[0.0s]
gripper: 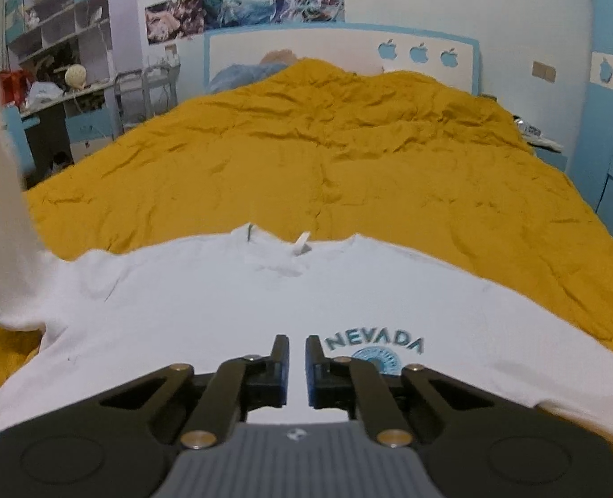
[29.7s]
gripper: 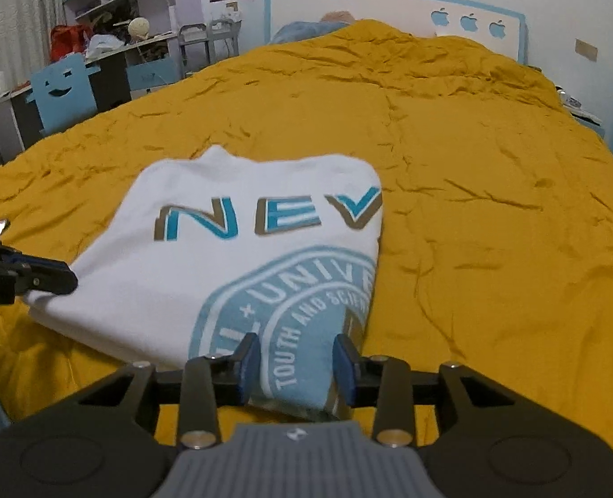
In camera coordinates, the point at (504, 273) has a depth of 249 mm.
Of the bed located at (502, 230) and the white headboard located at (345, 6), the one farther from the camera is the white headboard.
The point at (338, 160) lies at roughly 375 mm from the camera.
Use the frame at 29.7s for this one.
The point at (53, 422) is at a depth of 49 mm.
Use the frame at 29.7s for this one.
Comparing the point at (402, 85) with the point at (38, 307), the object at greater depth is the point at (402, 85).
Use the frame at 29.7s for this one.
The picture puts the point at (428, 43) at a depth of 1240 mm.
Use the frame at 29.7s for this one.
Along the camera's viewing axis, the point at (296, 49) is 1230 mm out.
